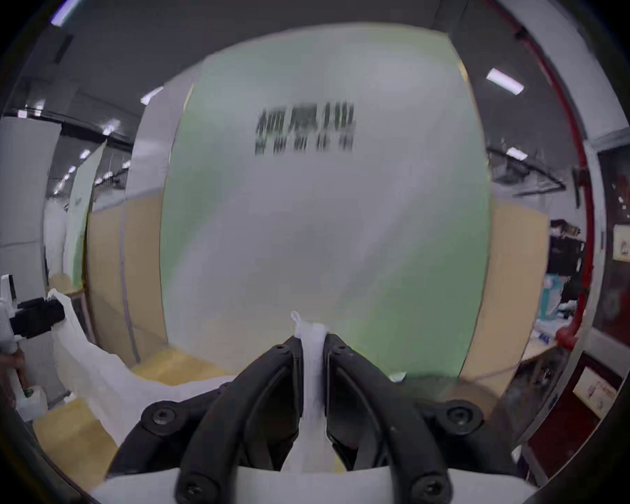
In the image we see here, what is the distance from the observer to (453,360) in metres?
0.465

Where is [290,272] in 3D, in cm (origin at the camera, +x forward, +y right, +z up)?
(54.5, -6.9, -5.7)

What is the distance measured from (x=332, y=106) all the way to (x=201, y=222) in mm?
564

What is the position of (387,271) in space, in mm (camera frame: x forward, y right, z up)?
(500, 192, -53)

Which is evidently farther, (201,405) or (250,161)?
(250,161)

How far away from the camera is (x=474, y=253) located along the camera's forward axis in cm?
44.9

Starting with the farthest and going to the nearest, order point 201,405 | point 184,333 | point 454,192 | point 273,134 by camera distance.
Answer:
point 184,333 → point 273,134 → point 454,192 → point 201,405

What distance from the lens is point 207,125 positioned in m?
0.573

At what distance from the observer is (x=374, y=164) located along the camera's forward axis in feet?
1.617

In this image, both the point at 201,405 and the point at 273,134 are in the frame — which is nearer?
the point at 201,405

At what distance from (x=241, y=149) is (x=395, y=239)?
54.3 centimetres

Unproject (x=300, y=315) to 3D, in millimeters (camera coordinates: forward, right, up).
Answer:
(545, -40, -182)

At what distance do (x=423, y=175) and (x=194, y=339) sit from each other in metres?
0.951

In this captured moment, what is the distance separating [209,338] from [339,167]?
0.714m

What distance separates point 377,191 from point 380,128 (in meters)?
0.198

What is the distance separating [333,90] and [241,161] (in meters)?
0.379

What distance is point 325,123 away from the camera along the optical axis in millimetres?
507

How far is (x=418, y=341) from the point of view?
0.487m

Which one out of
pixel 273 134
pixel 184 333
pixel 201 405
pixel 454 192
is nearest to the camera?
pixel 201 405

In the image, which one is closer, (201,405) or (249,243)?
(201,405)

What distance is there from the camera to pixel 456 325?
1.523 ft

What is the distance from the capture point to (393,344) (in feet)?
1.644

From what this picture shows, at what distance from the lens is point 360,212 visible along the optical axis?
0.506 m
